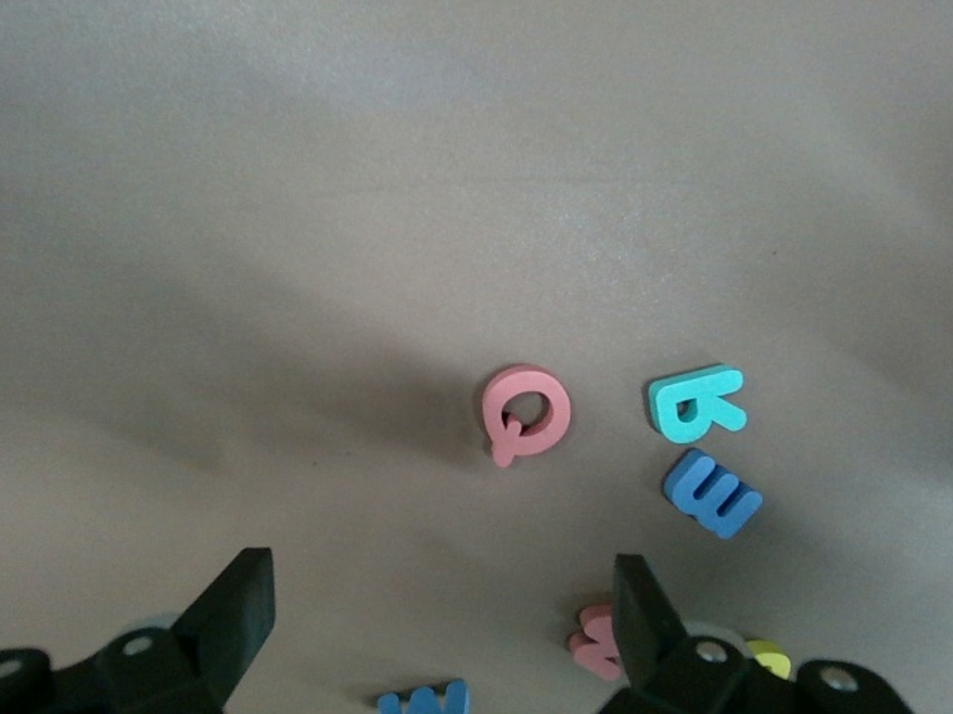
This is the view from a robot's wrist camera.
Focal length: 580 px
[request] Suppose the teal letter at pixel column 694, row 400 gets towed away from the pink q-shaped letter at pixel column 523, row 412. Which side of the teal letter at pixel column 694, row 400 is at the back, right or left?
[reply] left
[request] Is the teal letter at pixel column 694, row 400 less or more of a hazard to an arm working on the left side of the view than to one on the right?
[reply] less
